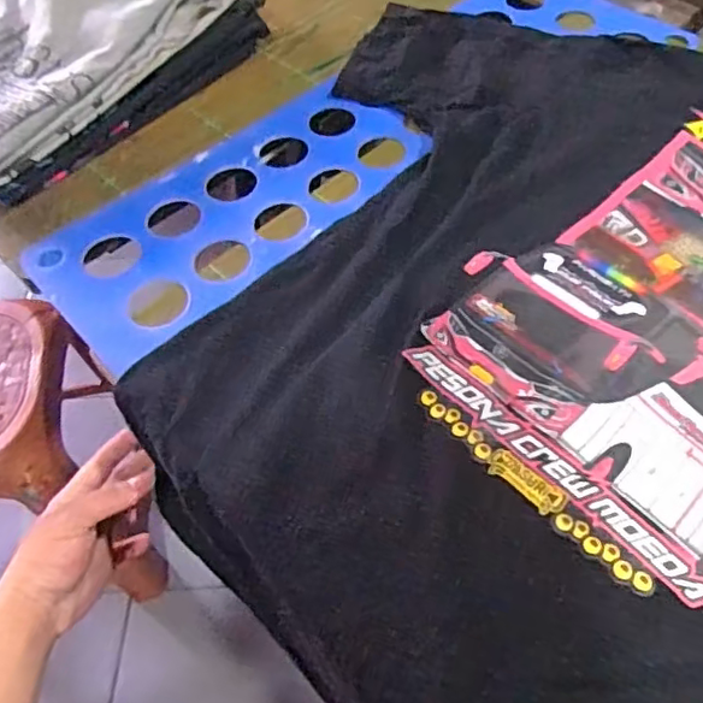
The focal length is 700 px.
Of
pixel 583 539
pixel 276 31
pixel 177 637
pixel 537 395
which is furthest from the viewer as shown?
pixel 177 637

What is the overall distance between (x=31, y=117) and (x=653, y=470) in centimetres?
48.9

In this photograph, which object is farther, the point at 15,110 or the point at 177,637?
the point at 177,637

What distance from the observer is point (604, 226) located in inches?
18.82

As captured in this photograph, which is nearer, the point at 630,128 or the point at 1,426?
the point at 630,128

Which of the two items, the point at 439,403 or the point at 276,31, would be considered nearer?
the point at 439,403

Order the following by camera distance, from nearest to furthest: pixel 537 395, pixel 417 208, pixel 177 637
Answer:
pixel 537 395
pixel 417 208
pixel 177 637

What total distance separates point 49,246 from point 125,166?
10.2 cm

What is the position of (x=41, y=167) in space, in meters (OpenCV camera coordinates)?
(-0.238, -0.145, 0.543)

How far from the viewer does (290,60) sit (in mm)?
655

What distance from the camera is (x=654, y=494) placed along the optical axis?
377 millimetres

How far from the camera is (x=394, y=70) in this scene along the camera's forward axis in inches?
23.42

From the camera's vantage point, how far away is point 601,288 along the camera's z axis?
0.45m

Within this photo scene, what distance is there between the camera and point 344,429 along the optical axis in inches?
16.15

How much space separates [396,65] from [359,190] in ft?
0.50

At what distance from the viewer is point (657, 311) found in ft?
1.42

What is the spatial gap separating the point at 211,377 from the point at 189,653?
3.195 feet

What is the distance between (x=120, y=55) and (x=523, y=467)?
45.1 centimetres

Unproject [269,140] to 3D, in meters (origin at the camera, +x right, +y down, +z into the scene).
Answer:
(-0.067, -0.178, 0.569)

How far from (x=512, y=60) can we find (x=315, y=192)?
22.7 centimetres

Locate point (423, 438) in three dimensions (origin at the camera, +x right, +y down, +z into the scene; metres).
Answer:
(0.042, 0.048, 0.406)

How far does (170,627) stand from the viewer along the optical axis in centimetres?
126.8

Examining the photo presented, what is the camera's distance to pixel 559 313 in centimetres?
44.3
